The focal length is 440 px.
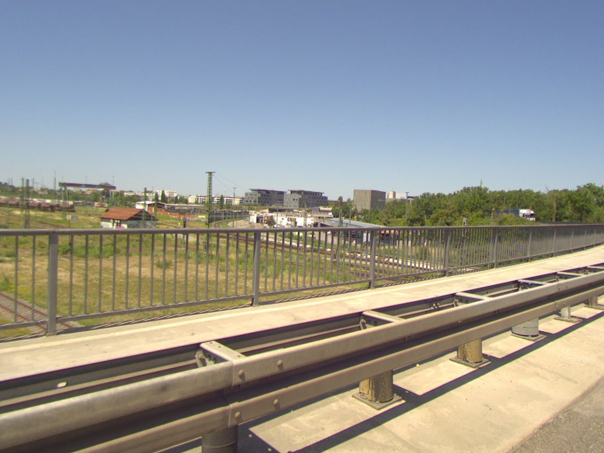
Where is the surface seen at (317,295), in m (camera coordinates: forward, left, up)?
(47.00, -1.74, -7.09)

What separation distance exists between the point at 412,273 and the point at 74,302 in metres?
38.9

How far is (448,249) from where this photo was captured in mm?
8835

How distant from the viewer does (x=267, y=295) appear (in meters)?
46.4

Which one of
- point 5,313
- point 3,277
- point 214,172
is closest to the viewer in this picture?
point 5,313

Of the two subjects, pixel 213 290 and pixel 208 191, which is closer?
pixel 213 290

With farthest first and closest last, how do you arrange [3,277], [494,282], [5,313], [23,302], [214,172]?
[214,172] → [3,277] → [23,302] → [5,313] → [494,282]

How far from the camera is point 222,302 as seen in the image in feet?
138

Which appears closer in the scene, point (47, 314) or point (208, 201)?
point (47, 314)

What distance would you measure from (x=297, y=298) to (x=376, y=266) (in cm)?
3800

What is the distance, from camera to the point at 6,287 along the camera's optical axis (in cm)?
4472

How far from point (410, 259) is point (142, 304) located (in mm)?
36066

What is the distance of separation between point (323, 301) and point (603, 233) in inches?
1069

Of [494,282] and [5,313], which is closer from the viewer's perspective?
[494,282]

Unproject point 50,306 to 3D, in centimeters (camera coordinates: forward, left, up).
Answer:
(3860, 2215, -677)

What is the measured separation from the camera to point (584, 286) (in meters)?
5.33

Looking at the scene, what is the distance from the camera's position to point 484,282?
321 inches

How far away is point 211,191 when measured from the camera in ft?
232

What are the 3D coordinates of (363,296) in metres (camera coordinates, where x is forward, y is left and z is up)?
(47.82, -6.71, -7.35)

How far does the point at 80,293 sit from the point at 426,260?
42.6 m

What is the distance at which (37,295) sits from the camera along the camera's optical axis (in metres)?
42.7

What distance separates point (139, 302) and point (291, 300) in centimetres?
1434

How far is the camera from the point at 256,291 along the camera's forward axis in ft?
157
